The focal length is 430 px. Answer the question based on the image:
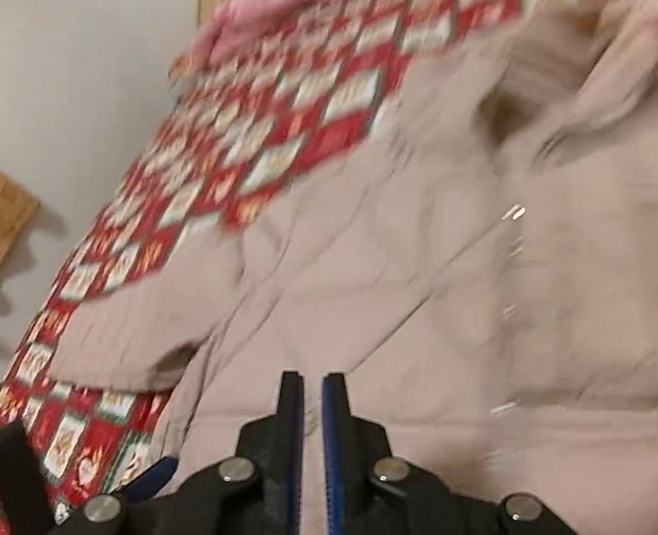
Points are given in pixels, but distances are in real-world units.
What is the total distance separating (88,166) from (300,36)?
140.2 centimetres

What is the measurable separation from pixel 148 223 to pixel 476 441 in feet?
1.833

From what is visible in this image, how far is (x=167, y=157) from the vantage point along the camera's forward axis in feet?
2.535

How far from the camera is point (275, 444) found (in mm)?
89

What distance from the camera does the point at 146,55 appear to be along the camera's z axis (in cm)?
186.2

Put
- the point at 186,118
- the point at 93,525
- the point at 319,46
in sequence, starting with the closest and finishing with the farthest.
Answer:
the point at 93,525 < the point at 319,46 < the point at 186,118

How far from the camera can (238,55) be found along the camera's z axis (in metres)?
1.077

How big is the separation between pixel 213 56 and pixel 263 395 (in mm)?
1335

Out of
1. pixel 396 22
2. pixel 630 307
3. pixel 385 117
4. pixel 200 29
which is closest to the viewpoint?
pixel 630 307

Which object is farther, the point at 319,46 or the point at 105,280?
the point at 319,46

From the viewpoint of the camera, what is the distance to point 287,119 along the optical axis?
1.667ft

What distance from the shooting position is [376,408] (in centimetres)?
17.3

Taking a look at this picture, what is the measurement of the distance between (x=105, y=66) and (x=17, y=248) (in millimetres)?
993

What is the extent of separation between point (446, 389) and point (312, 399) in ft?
0.225

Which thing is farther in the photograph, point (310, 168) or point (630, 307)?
point (310, 168)

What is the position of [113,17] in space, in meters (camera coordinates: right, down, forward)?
(-1.046, -1.252, 1.682)

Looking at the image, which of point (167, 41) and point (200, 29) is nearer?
point (200, 29)

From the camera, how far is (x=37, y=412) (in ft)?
1.402

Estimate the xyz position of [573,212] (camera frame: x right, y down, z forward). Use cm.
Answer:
(10.7, -2.4, 16.6)

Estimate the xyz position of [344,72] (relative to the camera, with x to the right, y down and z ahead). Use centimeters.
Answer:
(2.2, -24.7, 50.8)

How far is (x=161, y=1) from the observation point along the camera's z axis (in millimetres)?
1597

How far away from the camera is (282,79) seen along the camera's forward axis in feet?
2.106
